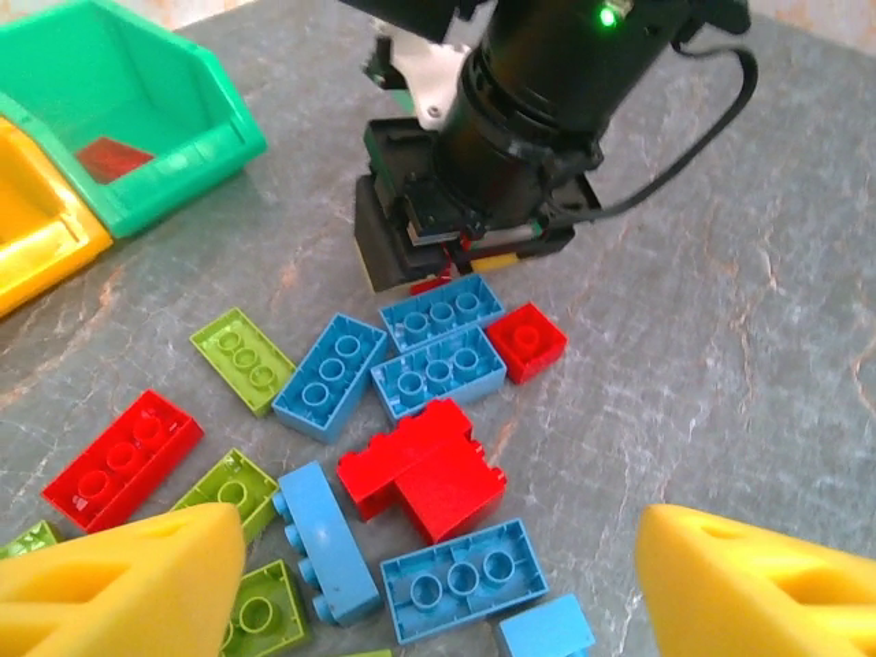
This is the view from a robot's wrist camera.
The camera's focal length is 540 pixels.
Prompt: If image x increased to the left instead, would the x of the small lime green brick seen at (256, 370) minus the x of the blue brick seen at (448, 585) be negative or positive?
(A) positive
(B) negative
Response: (A)

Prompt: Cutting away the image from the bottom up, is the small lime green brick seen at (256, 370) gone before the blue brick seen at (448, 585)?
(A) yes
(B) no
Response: (B)

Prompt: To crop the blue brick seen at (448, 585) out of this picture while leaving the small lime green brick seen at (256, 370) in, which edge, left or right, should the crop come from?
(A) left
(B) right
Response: (B)

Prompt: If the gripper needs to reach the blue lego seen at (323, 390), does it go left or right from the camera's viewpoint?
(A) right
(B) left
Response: (B)

